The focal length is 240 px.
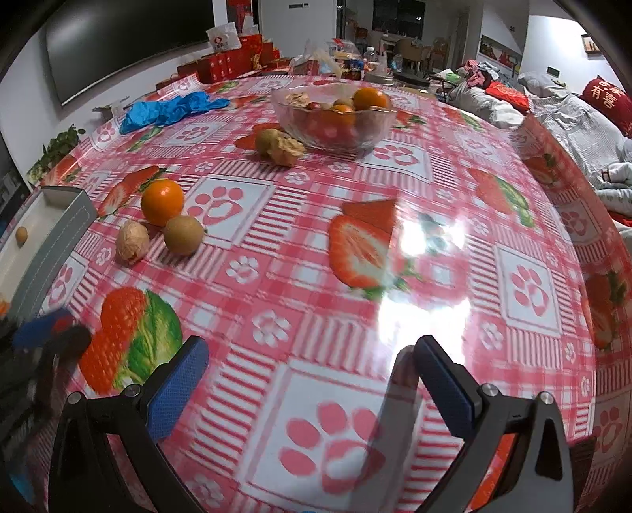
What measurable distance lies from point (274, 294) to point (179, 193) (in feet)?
0.341

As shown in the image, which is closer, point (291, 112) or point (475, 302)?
point (475, 302)

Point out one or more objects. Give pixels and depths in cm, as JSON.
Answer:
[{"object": "bench", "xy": [395, 197], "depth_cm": 17.6}]

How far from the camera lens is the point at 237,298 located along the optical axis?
12.9 centimetres

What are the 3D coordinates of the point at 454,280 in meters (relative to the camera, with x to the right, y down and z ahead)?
(0.092, 0.007, 0.134)

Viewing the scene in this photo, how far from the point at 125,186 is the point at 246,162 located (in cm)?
14.7

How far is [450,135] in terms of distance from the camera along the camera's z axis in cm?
26.4

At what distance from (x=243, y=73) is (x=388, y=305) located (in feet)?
8.357

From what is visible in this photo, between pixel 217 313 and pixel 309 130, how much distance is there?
6.72 inches

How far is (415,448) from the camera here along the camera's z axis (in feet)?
0.273

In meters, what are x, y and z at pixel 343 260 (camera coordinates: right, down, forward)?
(0.020, -0.006, 0.143)

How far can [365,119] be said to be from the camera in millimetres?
171

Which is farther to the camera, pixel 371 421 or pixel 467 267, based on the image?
pixel 467 267

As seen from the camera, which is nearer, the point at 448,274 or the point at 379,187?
the point at 448,274

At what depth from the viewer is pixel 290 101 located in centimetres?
20.8

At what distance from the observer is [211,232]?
0.157 metres

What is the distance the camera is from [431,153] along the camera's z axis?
0.225 metres

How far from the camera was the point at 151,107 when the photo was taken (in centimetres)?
32.6
